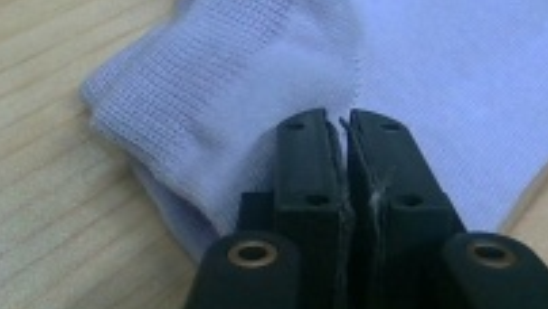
**Which is at a greater distance from the camera, the fabric near x=337, y=60 or point x=457, y=25?**
point x=457, y=25

**Between the fabric near x=337, y=60 and point x=264, y=23, how far is it (meters)?**
0.016 meters

**Where along the depth axis is point x=364, y=280, counting from the camera (meters)?**
0.079 meters

**distance camera point x=264, y=23
I need it in meters.**
0.109 meters

**camera to point x=411, y=98 distance pls
I need it in meters.**
0.120 meters

**From this vantage point, how far off is point x=118, y=291 (meters)?**
0.104 meters

